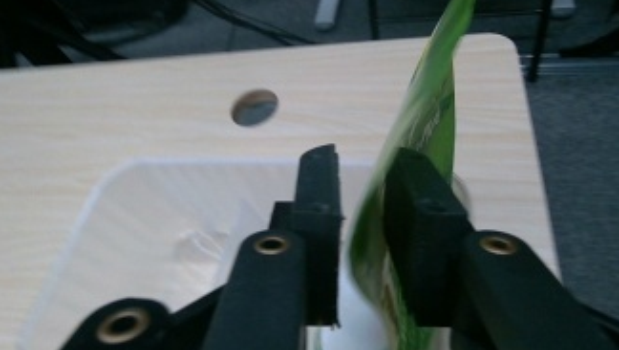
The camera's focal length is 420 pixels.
Point to the bin.

(138,213)

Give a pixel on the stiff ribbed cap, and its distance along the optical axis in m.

no stiff ribbed cap in this image

Please report the distance between the lens and point (234,16). Give it in m.

1.563 metres

